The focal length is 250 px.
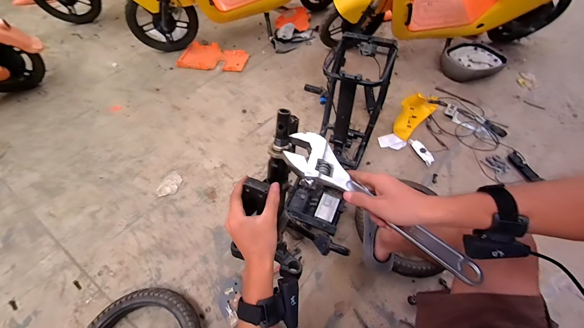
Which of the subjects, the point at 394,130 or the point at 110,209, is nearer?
the point at 110,209

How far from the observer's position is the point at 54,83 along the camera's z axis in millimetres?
1447

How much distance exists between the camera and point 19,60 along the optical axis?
130.5 cm

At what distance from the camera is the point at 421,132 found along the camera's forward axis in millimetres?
1237

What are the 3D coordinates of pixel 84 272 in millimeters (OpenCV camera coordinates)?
(-719, 378, 861)

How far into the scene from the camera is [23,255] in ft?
2.911

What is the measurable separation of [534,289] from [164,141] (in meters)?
1.324

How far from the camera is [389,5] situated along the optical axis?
52.46 inches

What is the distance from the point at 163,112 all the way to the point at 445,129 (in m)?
1.458

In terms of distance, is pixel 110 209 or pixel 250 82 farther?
pixel 250 82

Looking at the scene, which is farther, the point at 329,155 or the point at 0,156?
the point at 0,156

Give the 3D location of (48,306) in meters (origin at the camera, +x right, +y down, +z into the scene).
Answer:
(-0.788, 0.461, 0.804)

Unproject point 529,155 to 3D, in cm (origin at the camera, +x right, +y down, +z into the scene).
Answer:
(118.9, -4.4, 124.5)

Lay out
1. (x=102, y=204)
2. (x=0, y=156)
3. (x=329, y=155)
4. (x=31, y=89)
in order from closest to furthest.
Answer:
(x=329, y=155) → (x=102, y=204) → (x=0, y=156) → (x=31, y=89)

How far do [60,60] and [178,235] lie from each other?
1494mm

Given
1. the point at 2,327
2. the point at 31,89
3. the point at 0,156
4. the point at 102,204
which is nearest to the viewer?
the point at 2,327

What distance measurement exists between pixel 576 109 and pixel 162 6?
2.401 meters

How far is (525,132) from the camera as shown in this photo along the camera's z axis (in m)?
1.301

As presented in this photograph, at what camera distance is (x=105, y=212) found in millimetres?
995

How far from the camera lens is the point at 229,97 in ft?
4.545

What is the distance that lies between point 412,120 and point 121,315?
1.459 m

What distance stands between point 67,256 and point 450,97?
6.232 feet

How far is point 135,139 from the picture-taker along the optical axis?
1.193 meters
